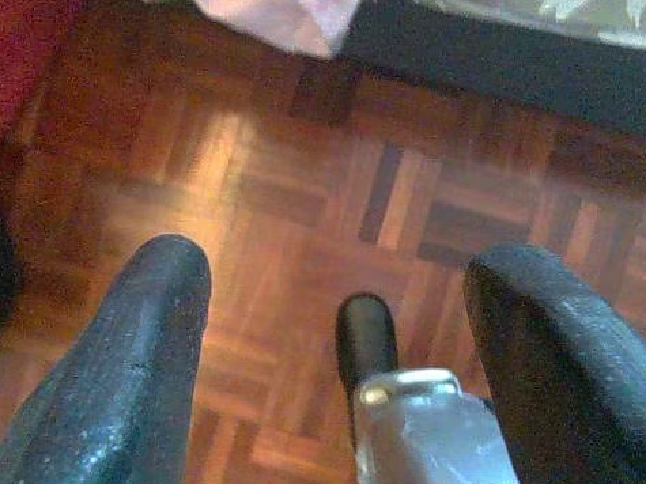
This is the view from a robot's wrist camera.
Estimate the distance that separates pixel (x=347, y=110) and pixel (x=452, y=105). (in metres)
0.130 m

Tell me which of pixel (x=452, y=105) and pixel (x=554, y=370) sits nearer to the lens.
pixel (x=554, y=370)

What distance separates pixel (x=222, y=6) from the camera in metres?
0.408 m

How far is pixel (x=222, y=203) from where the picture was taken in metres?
0.680 m

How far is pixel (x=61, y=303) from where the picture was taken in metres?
0.673 m

